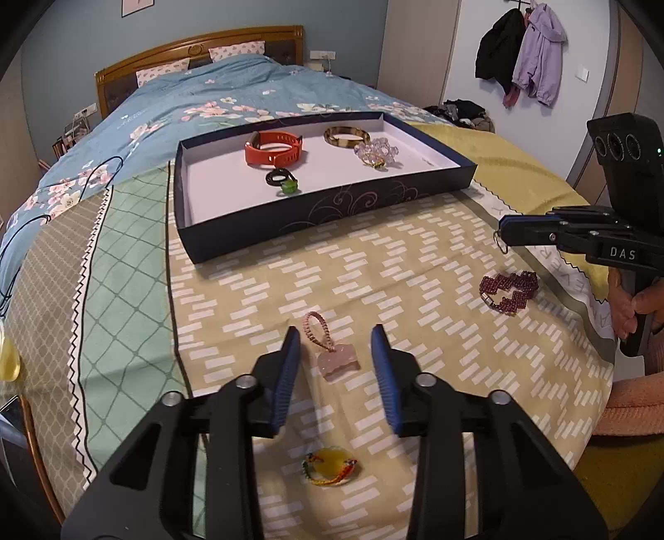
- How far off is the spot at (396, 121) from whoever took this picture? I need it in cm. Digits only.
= 33.0
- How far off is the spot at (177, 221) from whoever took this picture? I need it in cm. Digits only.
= 14.3
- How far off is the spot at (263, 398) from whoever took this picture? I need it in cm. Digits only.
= 7.1
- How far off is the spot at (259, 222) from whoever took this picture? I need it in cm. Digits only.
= 16.5
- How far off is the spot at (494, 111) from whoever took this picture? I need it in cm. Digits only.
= 128.6
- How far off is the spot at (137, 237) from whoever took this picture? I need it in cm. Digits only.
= 17.3
